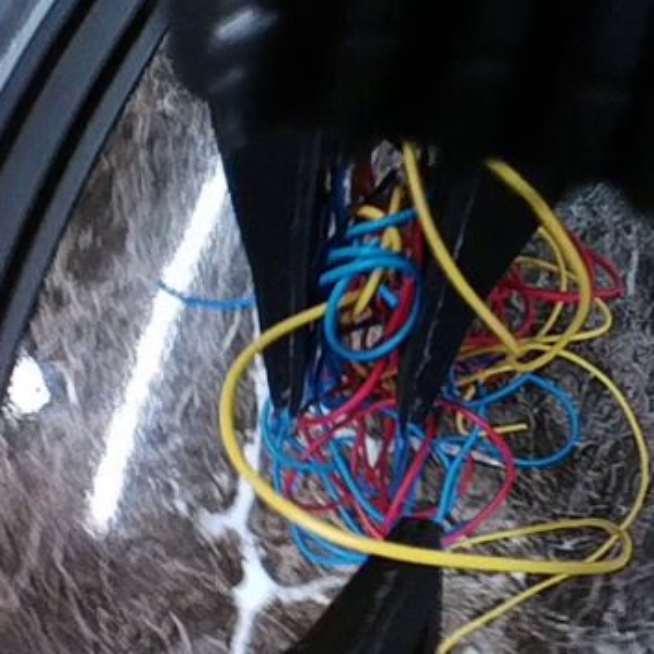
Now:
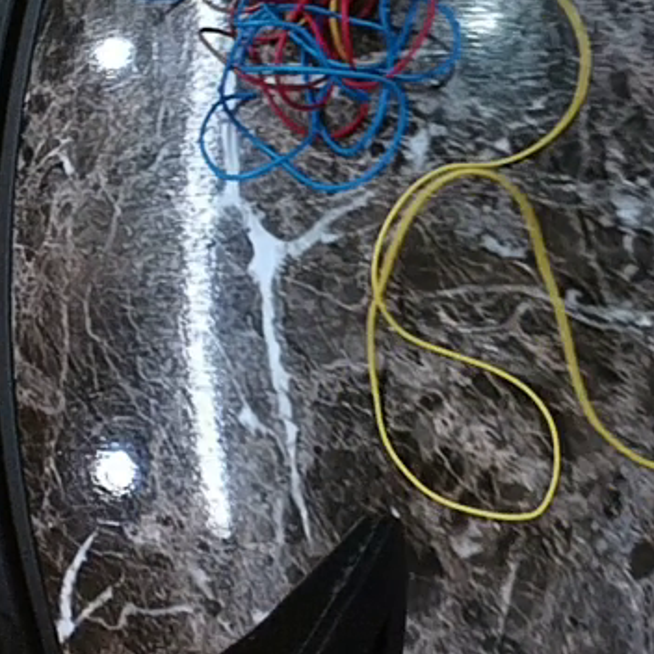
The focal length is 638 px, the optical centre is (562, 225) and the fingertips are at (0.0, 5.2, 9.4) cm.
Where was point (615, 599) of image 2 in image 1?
out of view
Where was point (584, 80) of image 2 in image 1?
[621, 530]
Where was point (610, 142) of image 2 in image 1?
[618, 595]
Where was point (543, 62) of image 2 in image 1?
[590, 503]
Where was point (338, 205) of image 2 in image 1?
[340, 575]
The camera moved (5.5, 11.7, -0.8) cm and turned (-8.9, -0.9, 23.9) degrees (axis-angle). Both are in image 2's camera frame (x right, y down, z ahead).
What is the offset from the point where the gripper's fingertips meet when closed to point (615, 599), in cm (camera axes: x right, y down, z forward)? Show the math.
In image 1: out of view, so can't triangulate
Estimated depth: about 21.1 cm
Right of the camera: about 2.0 cm
Down from the camera: about 14.0 cm
From the fingertips = (right, down, depth) - fingertips = (2.0, 14.0, 21.1) - (0.0, 5.2, 9.4) = (2.0, 8.8, 11.7) cm
If I closed now, would that point be between the fingertips? no
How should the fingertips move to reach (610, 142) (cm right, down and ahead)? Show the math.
In image 1: (618, 595)
Lens distortion: too large to triangulate
Estimated depth: about 24.0 cm
Right of the camera = (x - centre x) * depth / focal length = (610 - 562) * 24.0 / 638 = 1.8 cm
Down from the camera = (y - centre y) * depth / focal length = (142 - 225) * 24.0 / 638 = -3.1 cm
From the fingertips = (right, down, depth) - fingertips = (1.8, -3.1, 24.0) - (0.0, 5.2, 9.4) = (1.8, -8.3, 14.6) cm
If I closed now, would that point be between the fingertips? no
